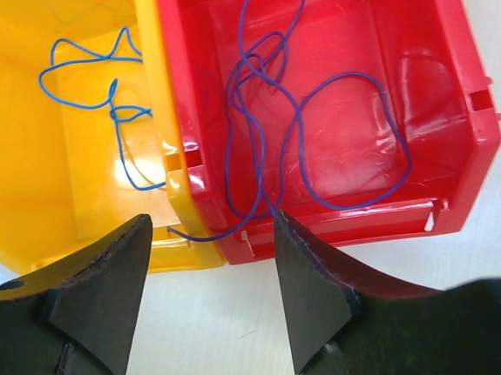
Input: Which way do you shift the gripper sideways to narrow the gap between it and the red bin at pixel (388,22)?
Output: right
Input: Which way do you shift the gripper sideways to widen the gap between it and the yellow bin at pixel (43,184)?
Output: right
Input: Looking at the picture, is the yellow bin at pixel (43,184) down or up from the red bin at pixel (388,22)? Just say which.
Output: down
